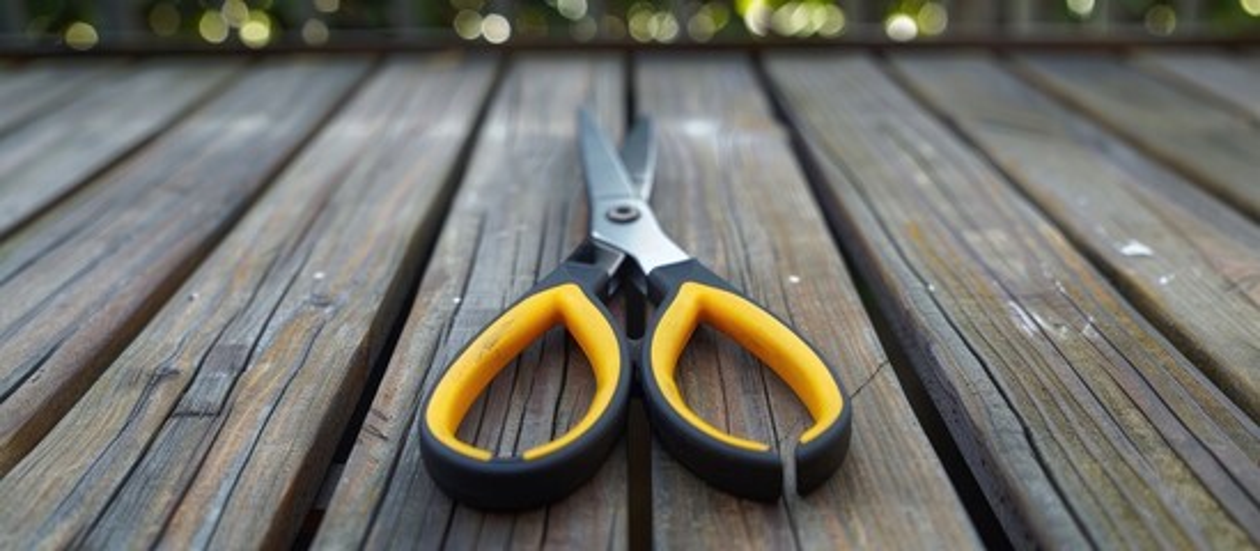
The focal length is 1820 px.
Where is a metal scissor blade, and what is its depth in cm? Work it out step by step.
Location: (602, 164)
Edges: (581, 111), (618, 198)
Size in the image = √((618 − 581)² + (198 − 111)²) = 95 px
Actual size ≈ 2.9 cm
Depth = focal length × actual size ÷ size in the image = 1820 × 2.9 ÷ 95 = 55.6 cm
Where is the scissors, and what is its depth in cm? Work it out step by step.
Location: (618, 368)
Edges: (434, 386), (806, 345)
Size in the image = √((806 − 434)² + (386 − 345)²) = 374 px
Actual size ≈ 8.3 cm
Depth = focal length × actual size ÷ size in the image = 1820 × 8.3 ÷ 374 = 40.4 cm
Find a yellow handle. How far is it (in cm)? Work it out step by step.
Location: (510, 347)
Edges: (425, 421), (607, 320)
Size in the image = √((607 − 425)² + (421 − 320)²) = 208 px
Actual size ≈ 4.7 cm
Depth = focal length × actual size ÷ size in the image = 1820 × 4.7 ÷ 208 = 41.1 cm
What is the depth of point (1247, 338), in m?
0.448
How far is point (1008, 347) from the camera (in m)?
0.441
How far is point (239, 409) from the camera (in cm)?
41.6
